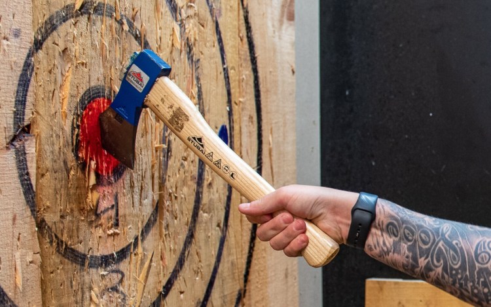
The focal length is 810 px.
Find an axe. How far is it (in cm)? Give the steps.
Position in the image: (190, 132)
Edges: (121, 85), (335, 254)
Span in the image = √((335 − 121)² + (254 − 85)²) = 273 px
Actual span ≈ 33.3 cm
Distance from the camera = focal length × actual span / span in the image = 810 × 33.3 / 273 = 98.8 cm
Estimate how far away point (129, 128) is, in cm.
97.1
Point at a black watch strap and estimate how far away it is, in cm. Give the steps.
Position in the image: (361, 220)
Edges: (354, 246), (368, 193)
Span in the image = √((368 − 354)² + (246 − 193)²) = 55 px
Actual span ≈ 7.3 cm
Distance from the camera = focal length × actual span / span in the image = 810 × 7.3 / 55 = 107.5 cm
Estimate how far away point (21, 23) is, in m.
0.87
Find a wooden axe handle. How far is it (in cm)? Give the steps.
Position in the image: (224, 158)
Edges: (152, 88), (330, 259)
Span in the image = √((330 − 152)² + (259 − 88)²) = 247 px
Actual span ≈ 30.4 cm
Distance from the camera = focal length × actual span / span in the image = 810 × 30.4 / 247 = 99.7 cm
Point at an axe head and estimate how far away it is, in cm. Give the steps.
Position in the image: (130, 105)
Edges: (112, 154), (150, 50)
Span in the image = √((150 − 112)² + (154 − 50)²) = 111 px
Actual span ≈ 13.3 cm
Distance from the camera = focal length × actual span / span in the image = 810 × 13.3 / 111 = 97.1 cm
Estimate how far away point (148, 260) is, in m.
1.05
